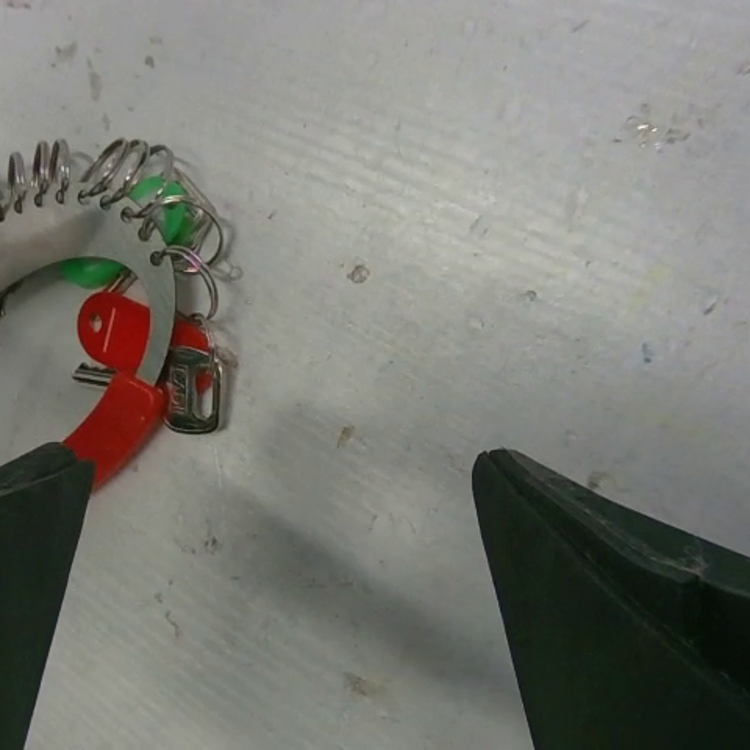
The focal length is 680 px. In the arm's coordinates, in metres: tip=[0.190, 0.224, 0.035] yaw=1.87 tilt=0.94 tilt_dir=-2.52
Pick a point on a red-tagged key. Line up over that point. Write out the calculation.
Red-tagged key: pixel (114, 316)
Spot straight below the gripper: (331, 441)
Error right in the picture: about -0.068 m
Error up in the picture: about 0.035 m
Picture right, in the arm's axes = (cos(yaw), sin(yaw)) = (cos(1.87), sin(1.87)) = (-0.295, 0.956)
Picture up, in the arm's axes = (-sin(yaw), cos(yaw)) = (-0.956, -0.295)
Move = error right * picture right + error up * picture up = -0.068 * (-0.295, 0.956) + 0.035 * (-0.956, -0.295) = (-0.013, -0.075) m
New position = tip + move = (0.190, 0.224) + (-0.013, -0.075) = (0.177, 0.149) m
Distance to move = sqrt((-0.013)^2 + (-0.075)^2) = 0.076 m
Already lined up (within 0.02 m)? 0.076 >= 0.02, so no
